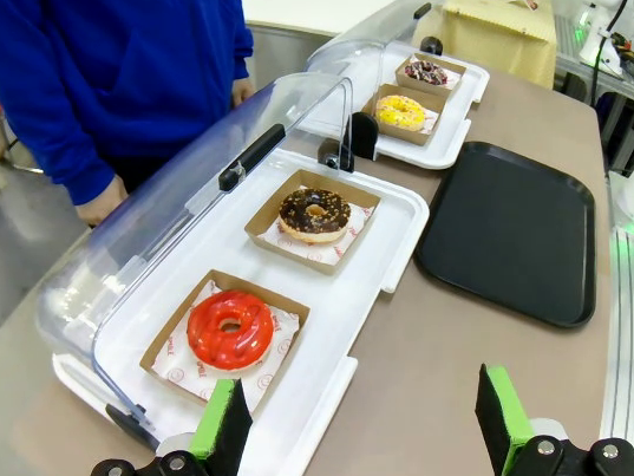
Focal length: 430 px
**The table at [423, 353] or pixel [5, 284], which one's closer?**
table at [423, 353]

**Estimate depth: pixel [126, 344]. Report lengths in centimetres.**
45.1

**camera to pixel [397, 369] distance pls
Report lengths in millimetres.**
445

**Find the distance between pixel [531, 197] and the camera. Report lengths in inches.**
25.5

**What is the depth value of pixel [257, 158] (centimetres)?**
35.9

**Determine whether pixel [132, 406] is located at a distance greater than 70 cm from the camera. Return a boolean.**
false

